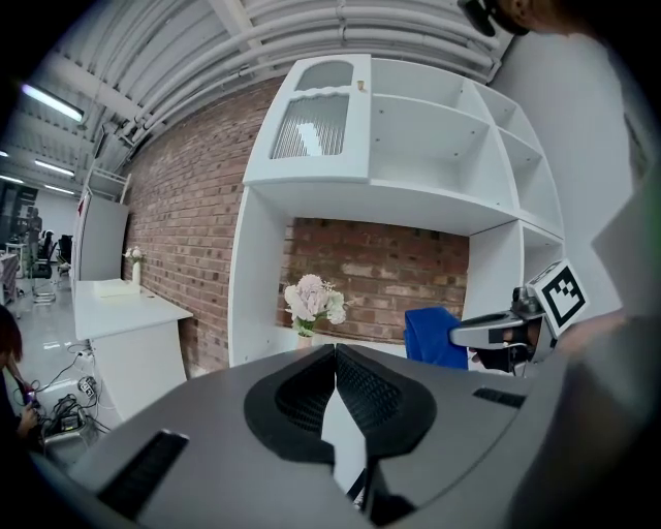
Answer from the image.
The depth at pixel [284, 232] is 22.1 in.
The depth at pixel [381, 174] is 20.8 in.
The depth at pixel [258, 157] is 12.8 in.
The depth at pixel [431, 173] is 19.9 in.
The depth at pixel [305, 252] is 24.8 in.
The depth at pixel [205, 208] is 28.4 in.
Between pixel [431, 173] and pixel [430, 173], the distance is 0.2 in.
